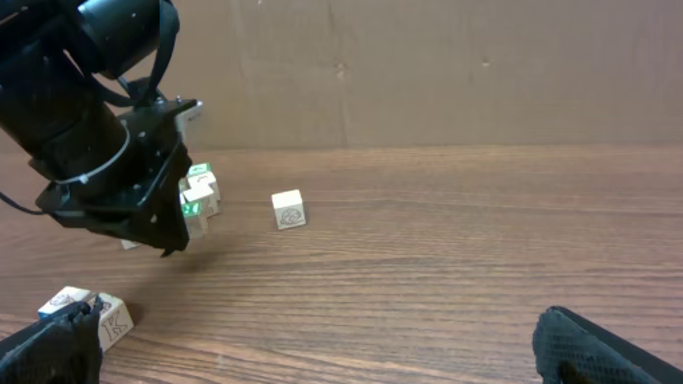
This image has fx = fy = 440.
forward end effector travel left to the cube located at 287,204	33.1 centimeters
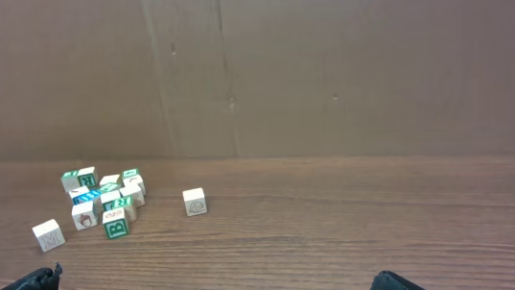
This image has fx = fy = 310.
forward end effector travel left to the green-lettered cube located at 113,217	30.1 centimeters
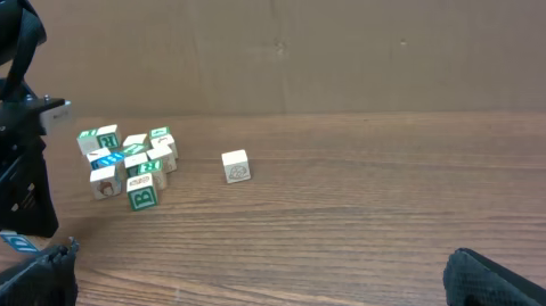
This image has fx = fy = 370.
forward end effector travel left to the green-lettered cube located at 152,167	33.9 centimeters
